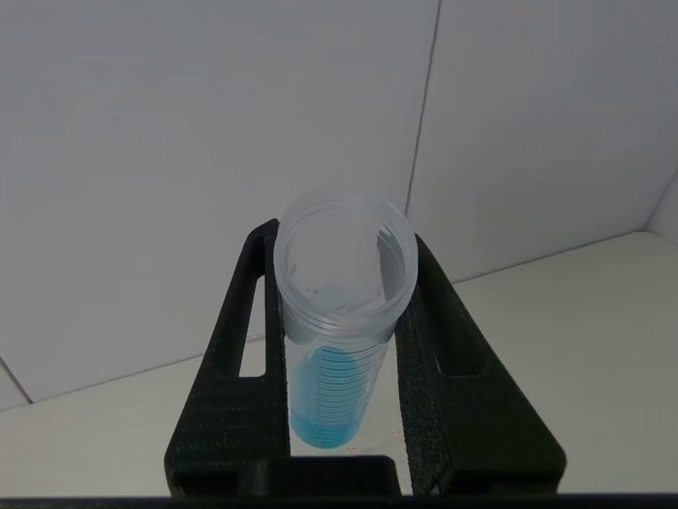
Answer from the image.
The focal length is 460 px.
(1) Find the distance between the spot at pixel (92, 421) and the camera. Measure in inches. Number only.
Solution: 16.5
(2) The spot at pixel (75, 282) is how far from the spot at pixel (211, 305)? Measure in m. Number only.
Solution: 0.125
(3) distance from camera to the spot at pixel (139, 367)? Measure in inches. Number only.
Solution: 17.9
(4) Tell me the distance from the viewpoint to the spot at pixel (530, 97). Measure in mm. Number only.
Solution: 437
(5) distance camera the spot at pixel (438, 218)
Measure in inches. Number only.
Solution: 19.3
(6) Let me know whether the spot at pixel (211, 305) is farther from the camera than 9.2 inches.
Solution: Yes
